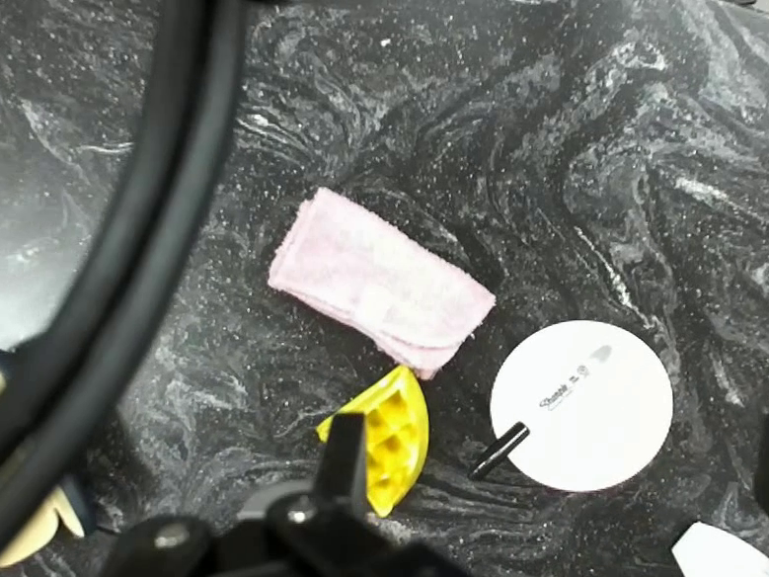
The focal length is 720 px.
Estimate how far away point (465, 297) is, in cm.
49.5
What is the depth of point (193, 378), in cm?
54.9
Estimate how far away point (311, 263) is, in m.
0.496
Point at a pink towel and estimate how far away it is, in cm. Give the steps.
Position in the image: (350, 265)
Opposite edges: (290, 230), (466, 338)
Size in pixels = sqrt((466 - 290)^2 + (338 - 230)^2) = 206 px
Real size ≈ 14.1 cm
Depth = focal length * real size / size in pixels = 720 * 14.1 / 206 = 49.3 cm
